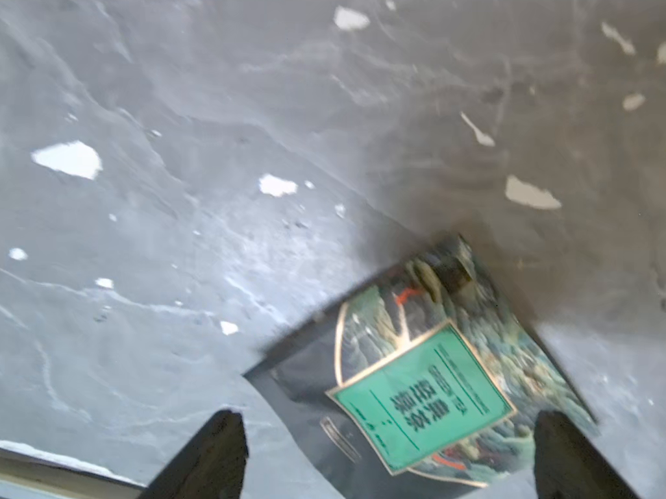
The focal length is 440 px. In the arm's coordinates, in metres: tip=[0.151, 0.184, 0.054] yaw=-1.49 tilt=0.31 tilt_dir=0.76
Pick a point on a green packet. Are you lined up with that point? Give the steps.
Green packet: pixel (409, 387)
Where the gripper would land: (412, 322)
Offset right in the picture ≈ -0.001 m
Offset up in the picture ≈ -0.022 m
Picture right, in the arm's axes = (cos(yaw), sin(yaw)) = (cos(-1.49), sin(-1.49)) = (0.081, -0.997)
Picture up, in the arm's axes = (-sin(yaw), cos(yaw)) = (0.997, 0.081)
Move = offset right · picture right + offset up · picture up = -0.001 · (0.081, -0.997) + (-0.022) · (0.997, 0.081) = (-0.022, -0.001) m
New position = tip + move = (0.151, 0.184) + (-0.022, -0.001) = (0.129, 0.183) m
Length of the move = √((-0.022)² + (-0.001)²) = 0.022 m
Lined up (within 0.02 m)? 0.022 ≥ 0.02, so no
